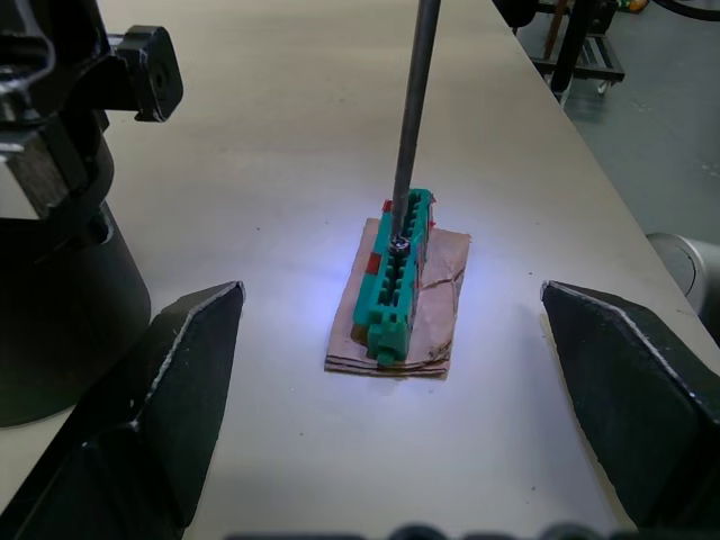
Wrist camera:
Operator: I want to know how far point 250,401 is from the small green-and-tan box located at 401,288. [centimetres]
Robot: 4 cm
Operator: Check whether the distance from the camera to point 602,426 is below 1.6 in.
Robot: No
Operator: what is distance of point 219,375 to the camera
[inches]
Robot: 3 in
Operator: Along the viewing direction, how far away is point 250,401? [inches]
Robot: 3 in
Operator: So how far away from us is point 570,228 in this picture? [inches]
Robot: 5 in
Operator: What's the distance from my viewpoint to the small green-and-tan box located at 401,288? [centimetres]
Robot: 9 cm
